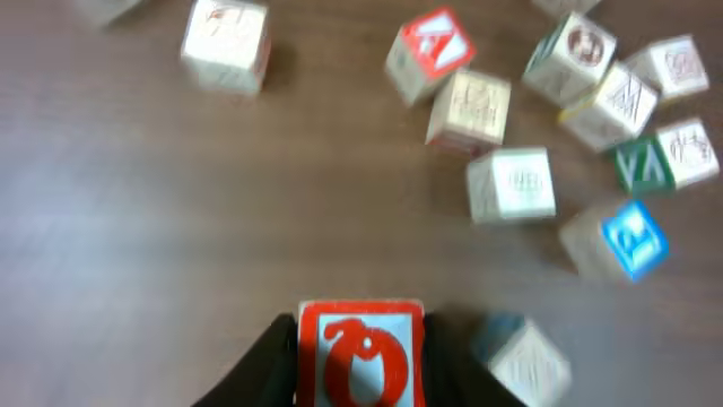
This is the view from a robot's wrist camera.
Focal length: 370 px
Operator: What's the distance to the red-faced cube at (x=433, y=49) from the camera position, in inches? Round it.
Robot: 7 inches
Operator: How much jaw opening does the red-faced cube at (x=433, y=49) require, in inches? Round it.
Robot: 2 inches
